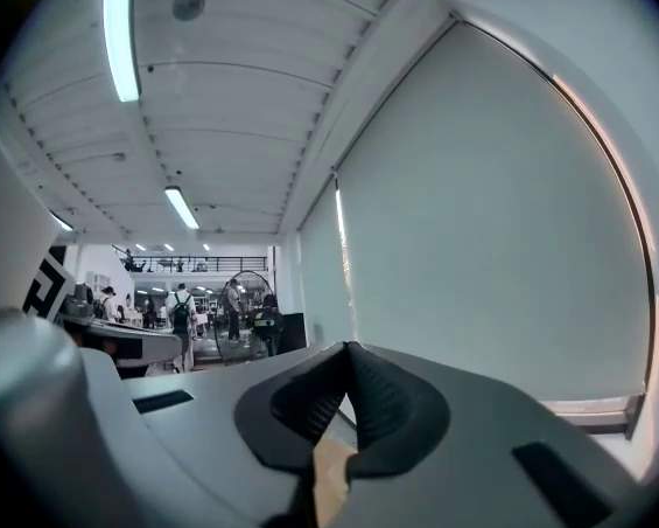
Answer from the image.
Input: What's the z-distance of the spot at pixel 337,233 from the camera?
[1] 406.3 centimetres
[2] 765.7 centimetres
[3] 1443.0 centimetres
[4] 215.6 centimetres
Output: [4]
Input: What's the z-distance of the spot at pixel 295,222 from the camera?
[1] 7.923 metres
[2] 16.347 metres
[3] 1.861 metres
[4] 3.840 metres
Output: [4]
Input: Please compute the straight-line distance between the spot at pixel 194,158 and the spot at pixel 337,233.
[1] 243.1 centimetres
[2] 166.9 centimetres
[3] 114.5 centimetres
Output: [1]
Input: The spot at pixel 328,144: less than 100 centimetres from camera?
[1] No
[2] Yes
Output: [1]
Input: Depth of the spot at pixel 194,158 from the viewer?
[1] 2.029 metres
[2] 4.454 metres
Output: [1]
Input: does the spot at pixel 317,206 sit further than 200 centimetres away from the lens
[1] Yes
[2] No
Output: [1]
